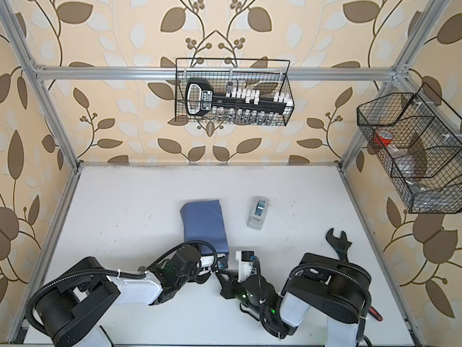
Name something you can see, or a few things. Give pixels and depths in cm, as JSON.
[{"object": "black adjustable wrench", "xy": [340, 245], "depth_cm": 96.7}, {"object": "black socket set holder", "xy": [201, 100], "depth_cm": 85.8}]
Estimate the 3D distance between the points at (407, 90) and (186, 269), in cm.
86.2
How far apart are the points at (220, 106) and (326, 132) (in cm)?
52.3
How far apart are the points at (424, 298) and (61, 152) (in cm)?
136.4
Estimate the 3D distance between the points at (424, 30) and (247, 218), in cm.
75.9
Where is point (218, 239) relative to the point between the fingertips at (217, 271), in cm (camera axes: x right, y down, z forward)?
0.7, -9.7, 3.0
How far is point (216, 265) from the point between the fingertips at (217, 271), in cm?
14.5
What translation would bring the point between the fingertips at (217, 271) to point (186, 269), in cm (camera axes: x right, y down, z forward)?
-9.5, -5.9, -19.6
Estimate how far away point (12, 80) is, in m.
0.860
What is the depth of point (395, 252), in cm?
96.7
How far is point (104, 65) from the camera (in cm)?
92.6
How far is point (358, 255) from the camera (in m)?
0.952
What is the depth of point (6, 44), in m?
0.843
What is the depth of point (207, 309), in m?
0.850
